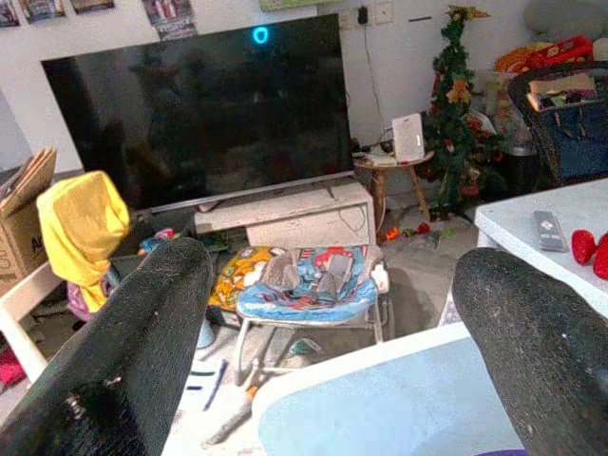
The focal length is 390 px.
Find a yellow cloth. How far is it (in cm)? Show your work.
Pixel: (83, 211)
Opposite edges: (47, 255), (127, 231)
Size in pixels = sqrt((127 - 47)^2 + (255 - 231)^2) = 84 px
Actual size ≈ 26.3 cm
Distance = focal length * actual size / size in pixels = 390 * 26.3 / 84 = 122.1 cm
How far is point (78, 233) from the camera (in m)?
1.148
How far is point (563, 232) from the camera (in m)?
0.793
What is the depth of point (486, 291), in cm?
8.6
